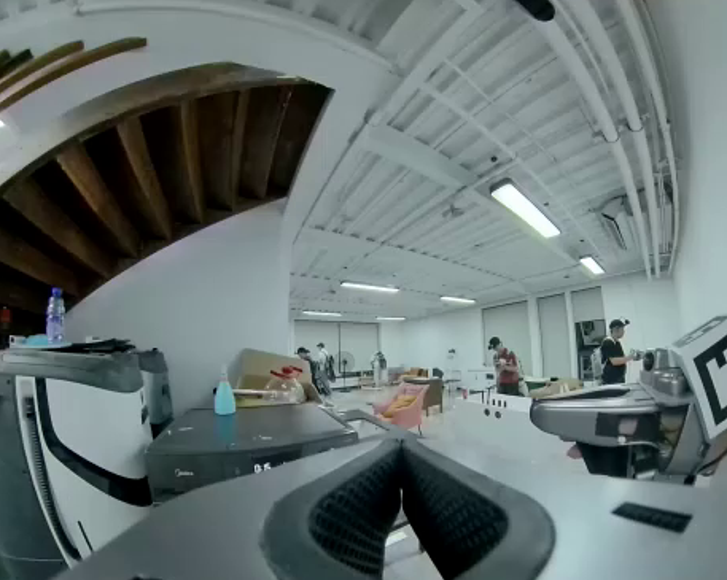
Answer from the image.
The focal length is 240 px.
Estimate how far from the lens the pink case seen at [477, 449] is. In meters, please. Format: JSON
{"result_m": null}
Find a blue bottle. Give the pixel, then the depth in meters. Format: JSON
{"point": [225, 394], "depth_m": 0.86}
